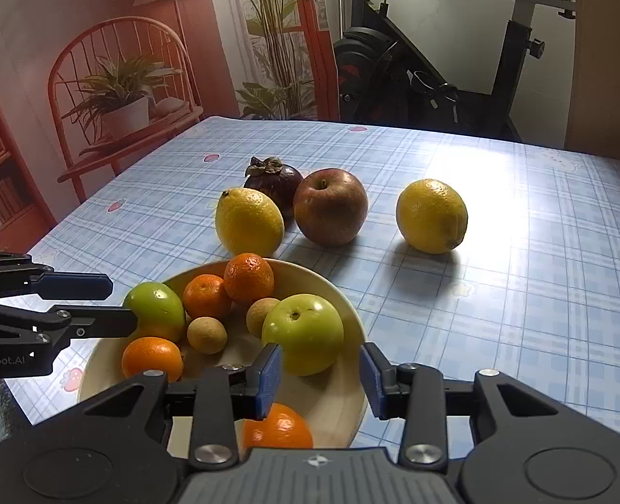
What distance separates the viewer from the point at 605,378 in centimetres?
16.2

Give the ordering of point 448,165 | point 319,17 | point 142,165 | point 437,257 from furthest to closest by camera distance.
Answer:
point 319,17 → point 142,165 → point 448,165 → point 437,257

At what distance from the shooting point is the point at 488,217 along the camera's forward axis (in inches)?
12.06

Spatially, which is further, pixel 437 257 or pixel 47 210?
pixel 47 210

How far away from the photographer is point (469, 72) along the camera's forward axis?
114.6 cm

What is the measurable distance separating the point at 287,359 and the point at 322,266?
0.116 m

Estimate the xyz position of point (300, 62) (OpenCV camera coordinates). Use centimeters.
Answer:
(-3.3, -63.0, 108.0)

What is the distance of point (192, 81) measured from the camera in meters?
0.921

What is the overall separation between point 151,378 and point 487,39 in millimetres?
1405

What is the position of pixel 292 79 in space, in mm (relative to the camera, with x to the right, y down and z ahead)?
(-60, -572, 1095)

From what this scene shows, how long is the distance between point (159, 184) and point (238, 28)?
713mm

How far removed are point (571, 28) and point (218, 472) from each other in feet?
4.317

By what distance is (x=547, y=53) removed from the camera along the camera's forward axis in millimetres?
867

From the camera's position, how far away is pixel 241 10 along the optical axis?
0.883m

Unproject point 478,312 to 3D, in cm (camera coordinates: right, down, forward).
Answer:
(11.7, 4.2, 22.9)

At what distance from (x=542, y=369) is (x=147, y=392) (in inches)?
8.60

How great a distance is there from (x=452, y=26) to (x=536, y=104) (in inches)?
16.78

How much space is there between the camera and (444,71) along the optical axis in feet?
3.989

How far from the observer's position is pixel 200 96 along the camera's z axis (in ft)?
3.148

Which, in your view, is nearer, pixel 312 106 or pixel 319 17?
pixel 319 17

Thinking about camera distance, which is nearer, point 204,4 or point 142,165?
point 142,165

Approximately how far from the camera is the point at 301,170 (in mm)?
436

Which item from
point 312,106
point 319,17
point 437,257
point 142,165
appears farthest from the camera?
point 312,106
